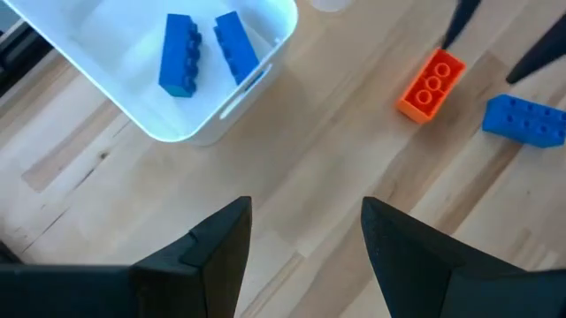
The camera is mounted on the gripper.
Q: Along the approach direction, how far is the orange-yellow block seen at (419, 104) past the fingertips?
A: 165 millimeters
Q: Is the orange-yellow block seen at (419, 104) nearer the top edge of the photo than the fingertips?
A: Yes
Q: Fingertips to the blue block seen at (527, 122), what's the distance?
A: 260 millimeters
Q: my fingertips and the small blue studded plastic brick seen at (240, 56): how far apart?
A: 181 millimeters
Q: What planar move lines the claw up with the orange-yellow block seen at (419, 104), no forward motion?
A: Right 112 millimeters, up 16 millimeters
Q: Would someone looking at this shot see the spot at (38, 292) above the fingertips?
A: No
